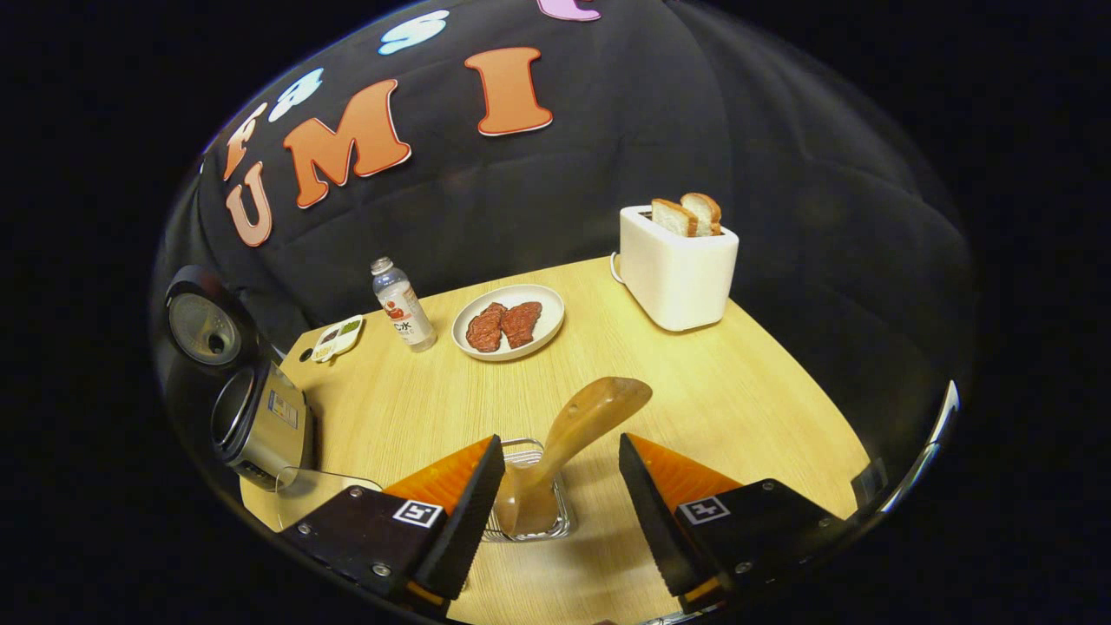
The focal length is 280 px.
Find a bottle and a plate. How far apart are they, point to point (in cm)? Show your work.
Bottle: pixel (391, 285), depth ≈ 38.6 cm
Plate: pixel (518, 293), depth ≈ 51.8 cm
Offset across the image ≈ 19.1 cm
Depth offset = 51.8 - 38.6 = 13.2 cm
Distance = √(offset across the image² + depth offset²) = √(19.1² + 13.2²) = 23.2 cm
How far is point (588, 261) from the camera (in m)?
0.633
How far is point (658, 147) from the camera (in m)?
0.492
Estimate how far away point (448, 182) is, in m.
0.500
